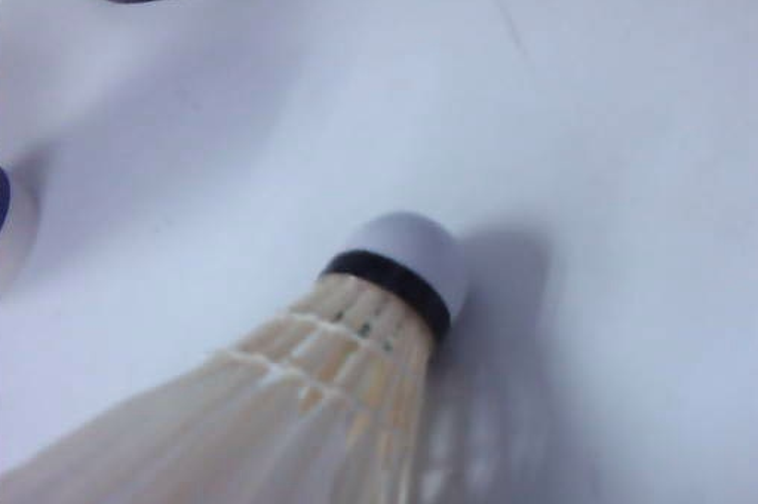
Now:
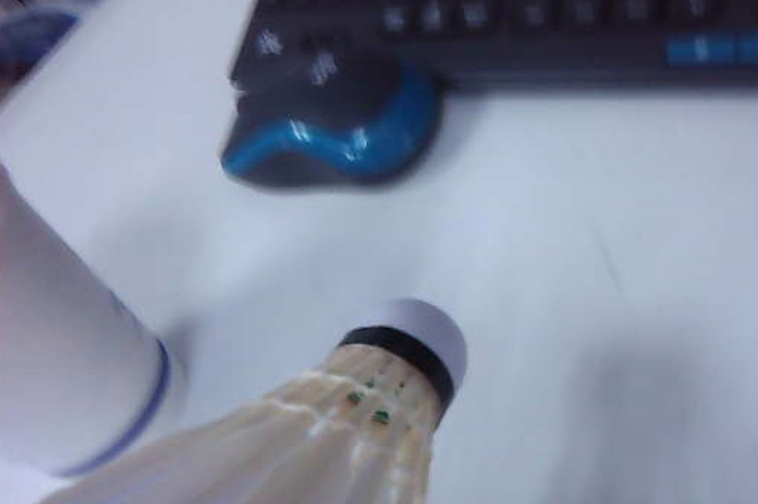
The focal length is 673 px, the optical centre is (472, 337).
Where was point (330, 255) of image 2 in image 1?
[198, 61]
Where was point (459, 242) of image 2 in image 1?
[343, 27]
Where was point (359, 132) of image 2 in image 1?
out of view
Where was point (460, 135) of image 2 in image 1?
out of view
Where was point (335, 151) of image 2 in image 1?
out of view
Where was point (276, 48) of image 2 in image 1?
out of view
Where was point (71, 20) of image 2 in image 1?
out of view
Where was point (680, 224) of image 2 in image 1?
out of view
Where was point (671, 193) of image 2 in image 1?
out of view
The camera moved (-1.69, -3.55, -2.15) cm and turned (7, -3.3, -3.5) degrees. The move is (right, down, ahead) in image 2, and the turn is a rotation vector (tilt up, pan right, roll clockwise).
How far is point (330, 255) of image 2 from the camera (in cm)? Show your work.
Same point in image 1: (198, 61)
Lens distortion: small
Corrected for the turn = (198, 61) rotated by (-7, 3.3, 3.5) degrees = (266, 144)
Disparity in y = 144 - 255 = -111 px
Pixels from centre = 144 - 337 = -193 px
Depth = (focal length * move down - pixels from centre * move ahead) / disparity = (673 * (-3.55) - (-193) * (-2.15)) / (-111) = (-2389.15 - 414.95) / (-111) = -2804.1 / (-111) = 25.3 cm
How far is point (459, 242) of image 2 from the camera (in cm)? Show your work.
Same point in image 1: (343, 27)
Lens distortion: small
Corrected for the turn = (343, 27) rotated by (-7, 3.3, 3.5) degrees = (403, 118)
Disparity in y = 118 - 242 = -124 px
Pixels from centre = 118 - 337 = -219 px
Depth = (focal length * move down - pixels from centre * move ahead) / disparity = (673 * (-3.55) - (-219) * (-2.15)) / (-124) = (-2389.15 - 470.85) / (-124) = -2860 / (-124) = 23.1 cm
